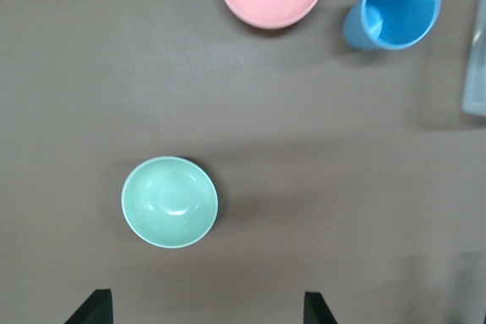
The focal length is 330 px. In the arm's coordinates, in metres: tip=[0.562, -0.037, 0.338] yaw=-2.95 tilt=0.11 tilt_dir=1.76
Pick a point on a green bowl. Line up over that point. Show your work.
Green bowl: pixel (169, 195)
Where the gripper would land: (222, 168)
Offset right in the image ≈ -0.083 m
Offset up in the image ≈ -0.040 m
Image right, in the arm's axes = (cos(yaw), sin(yaw)) = (cos(-2.95), sin(-2.95)) = (-0.982, -0.190)
Image up, in the arm's axes = (-sin(yaw), cos(yaw)) = (0.190, -0.982)
Move = offset right * image right + offset up * image up = -0.083 * (-0.982, -0.190) + (-0.040) * (0.190, -0.982) = (0.074, 0.055) m
Target = tip + move = (0.562, -0.037) + (0.074, 0.055) = (0.636, 0.018) m
Length of the move = sqrt(0.074^2 + 0.055^2) = 0.092 m
Lined up before moving (within 0.02 m)? 0.092 >= 0.02, so no
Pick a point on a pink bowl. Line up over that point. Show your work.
Pink bowl: pixel (268, 2)
Where the gripper would land: (222, 168)
Offset right in the image ≈ 0.067 m
Offset up in the image ≈ 0.227 m
Image right, in the arm's axes = (cos(yaw), sin(yaw)) = (cos(-2.95), sin(-2.95)) = (-0.982, -0.190)
Image up, in the arm's axes = (-sin(yaw), cos(yaw)) = (0.190, -0.982)
Move = offset right * image right + offset up * image up = 0.067 * (-0.982, -0.190) + 0.227 * (0.190, -0.982) = (-0.023, -0.236) m
Target = tip + move = (0.562, -0.037) + (-0.023, -0.236) = (0.539, -0.273) m
Length of the move = sqrt((-0.023)^2 + (-0.236)^2) = 0.237 m
Lined up before moving (within 0.02 m)? 0.237 >= 0.02, so no
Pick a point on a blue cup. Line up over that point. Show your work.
Blue cup: pixel (397, 9)
Where the gripper would land: (222, 168)
Offset right in the image ≈ 0.226 m
Offset up in the image ≈ 0.210 m
Image right, in the arm's axes = (cos(yaw), sin(yaw)) = (cos(-2.95), sin(-2.95)) = (-0.982, -0.190)
Image up, in the arm's axes = (-sin(yaw), cos(yaw)) = (0.190, -0.982)
Move = offset right * image right + offset up * image up = 0.226 * (-0.982, -0.190) + 0.210 * (0.190, -0.982) = (-0.182, -0.249) m
Target = tip + move = (0.562, -0.037) + (-0.182, -0.249) = (0.380, -0.286) m
Length of the move = sqrt((-0.182)^2 + (-0.249)^2) = 0.308 m
Lined up before moving (within 0.02 m)? 0.308 >= 0.02, so no
